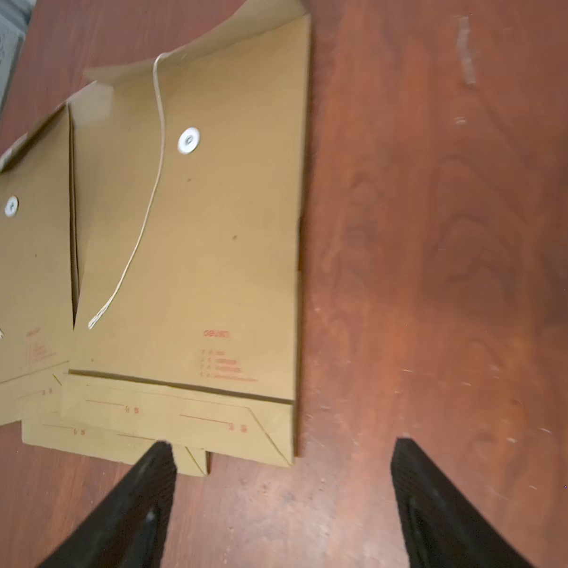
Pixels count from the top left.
EE-frame delta to the white button seen at (x=190, y=138) ... Left: 9.3 cm; up: 6.3 cm; forward: 26.1 cm
